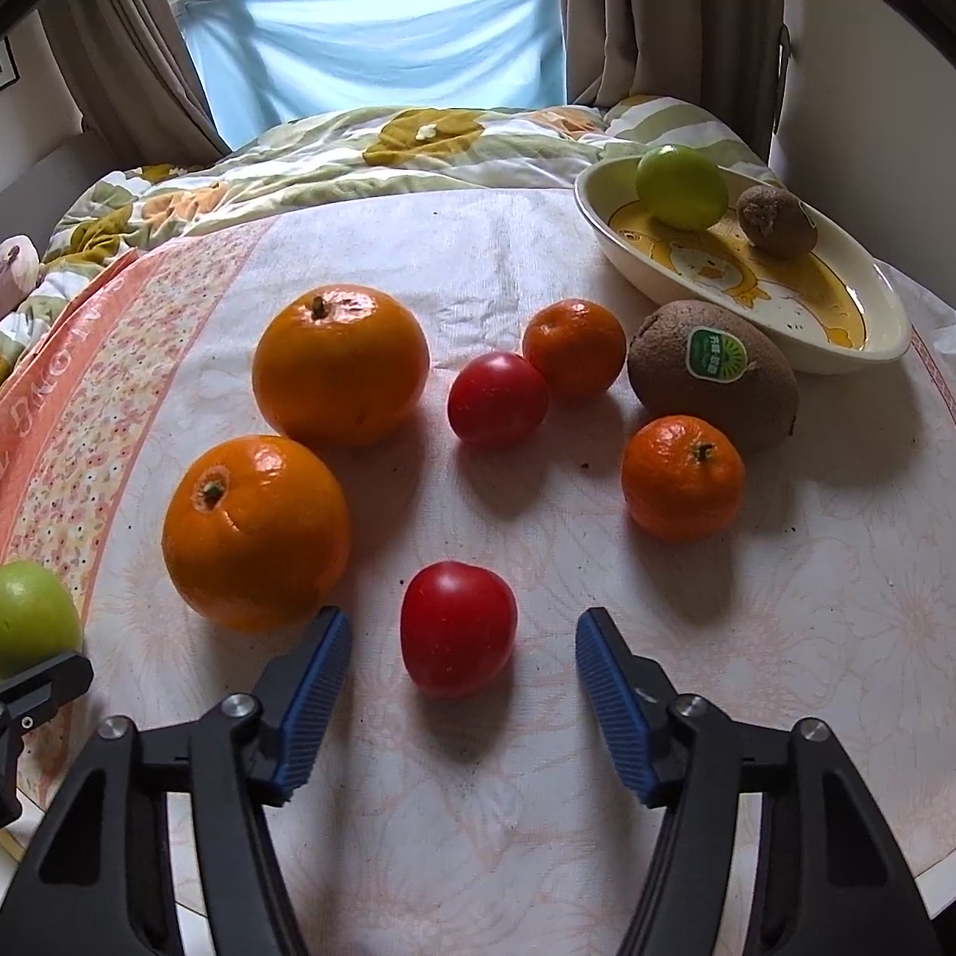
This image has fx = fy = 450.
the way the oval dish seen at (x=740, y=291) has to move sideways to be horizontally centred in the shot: left.
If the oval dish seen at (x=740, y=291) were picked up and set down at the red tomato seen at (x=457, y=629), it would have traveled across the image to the left.
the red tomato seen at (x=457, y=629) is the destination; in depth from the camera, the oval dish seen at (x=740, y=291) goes closer
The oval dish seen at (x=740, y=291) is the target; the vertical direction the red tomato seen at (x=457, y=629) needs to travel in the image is up.
